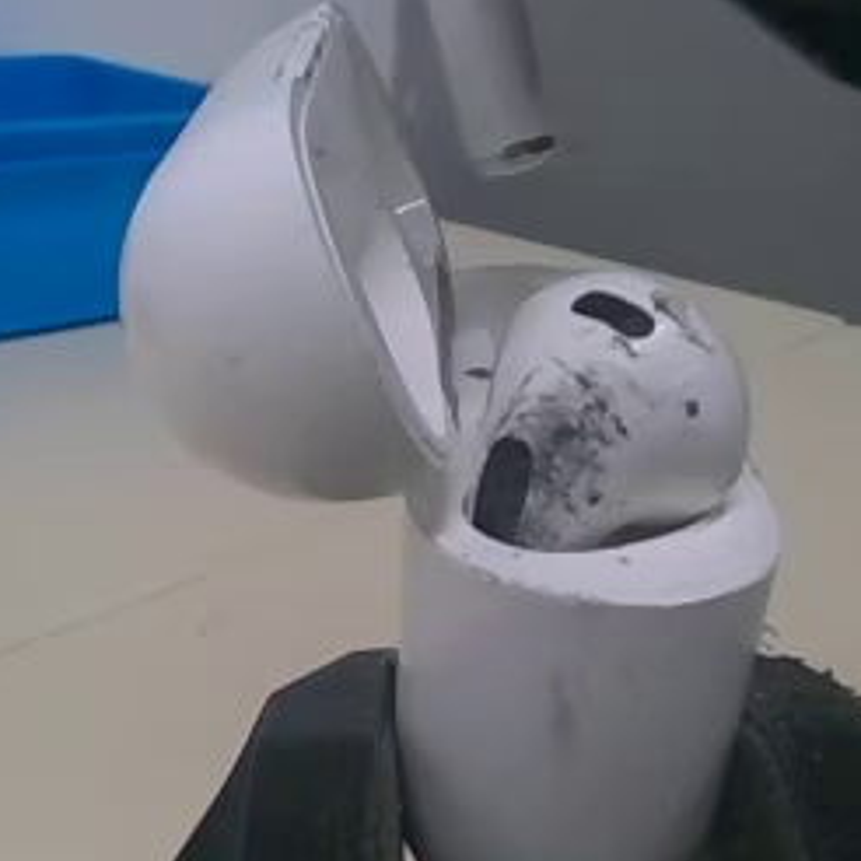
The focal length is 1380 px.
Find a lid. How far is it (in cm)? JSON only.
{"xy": [285, 309], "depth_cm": 6.5}
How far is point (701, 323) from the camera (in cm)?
7.3
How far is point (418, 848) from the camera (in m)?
0.082
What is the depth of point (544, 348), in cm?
7.1
